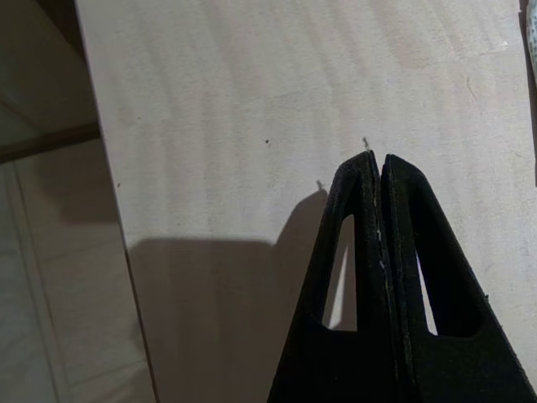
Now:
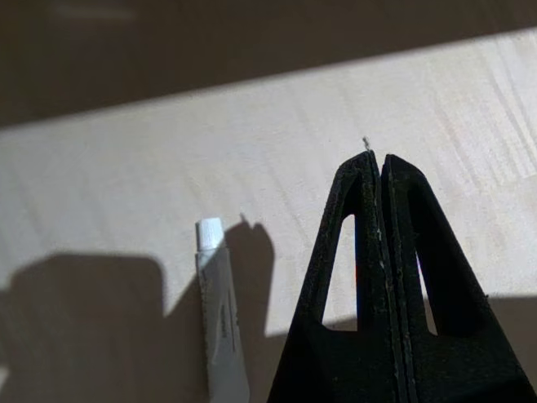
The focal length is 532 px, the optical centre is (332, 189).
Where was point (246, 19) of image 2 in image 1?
out of view
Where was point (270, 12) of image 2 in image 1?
out of view
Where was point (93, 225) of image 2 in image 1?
out of view
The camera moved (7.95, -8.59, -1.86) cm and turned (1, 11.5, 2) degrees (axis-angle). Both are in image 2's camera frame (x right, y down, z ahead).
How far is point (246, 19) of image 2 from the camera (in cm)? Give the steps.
Same point in image 1: out of view, so can't triangulate
Depth by eye ≈ 23.9 cm
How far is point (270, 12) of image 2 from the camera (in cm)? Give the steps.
Same point in image 1: out of view, so can't triangulate
Depth by eye ≈ 24.4 cm
